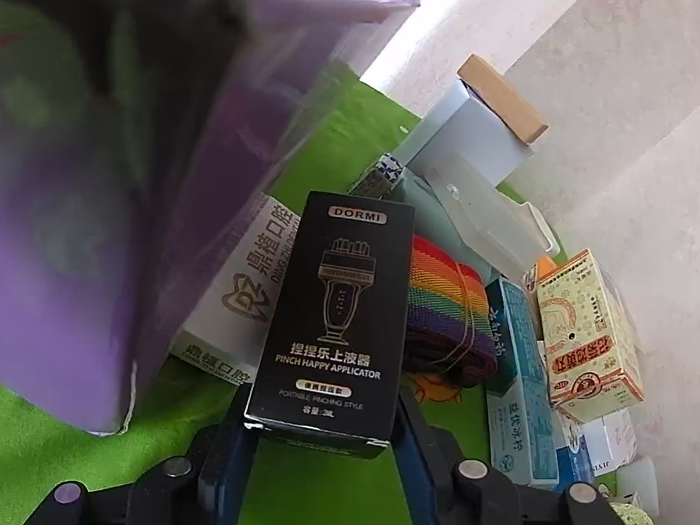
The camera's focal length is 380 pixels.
Given the black DORMI applicator box seen at (330,362) and the wooden block, the farther one from the lens is the wooden block.
To fit around the black DORMI applicator box seen at (330,362), the fingers should spread 37 mm.
The range from the camera to the white toothpaste box seen at (224,334) is 116 mm.
A straight line from the wooden block seen at (522,119) to the white toothpaste box seen at (224,334) would be 221 mm long.
